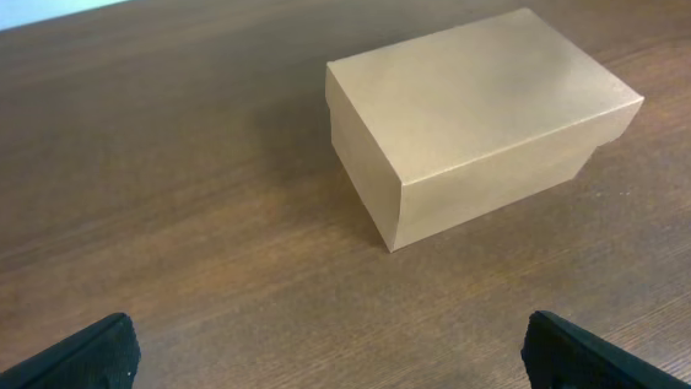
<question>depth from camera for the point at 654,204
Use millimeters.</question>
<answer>361</answer>
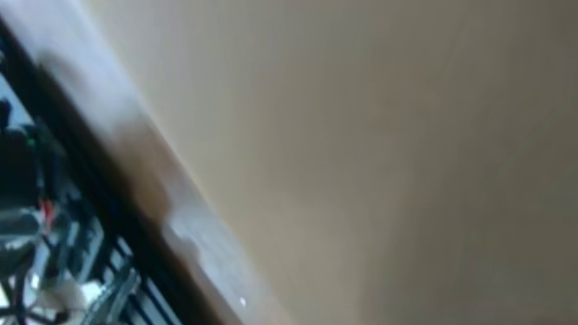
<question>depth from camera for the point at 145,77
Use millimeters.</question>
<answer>381</answer>
